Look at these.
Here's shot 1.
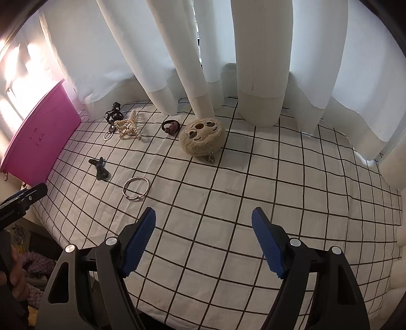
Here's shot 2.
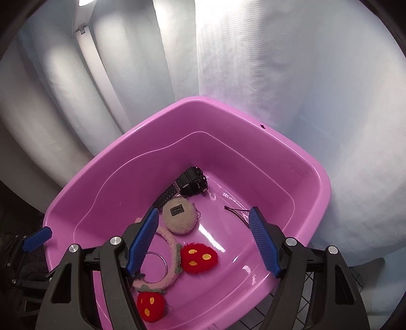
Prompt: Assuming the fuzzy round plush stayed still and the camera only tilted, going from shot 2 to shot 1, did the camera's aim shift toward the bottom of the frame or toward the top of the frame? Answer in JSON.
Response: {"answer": "toward the bottom of the frame"}

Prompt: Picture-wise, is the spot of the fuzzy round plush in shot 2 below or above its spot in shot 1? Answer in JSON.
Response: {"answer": "below"}

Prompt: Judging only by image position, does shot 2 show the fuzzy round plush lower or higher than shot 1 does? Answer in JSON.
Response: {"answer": "lower"}

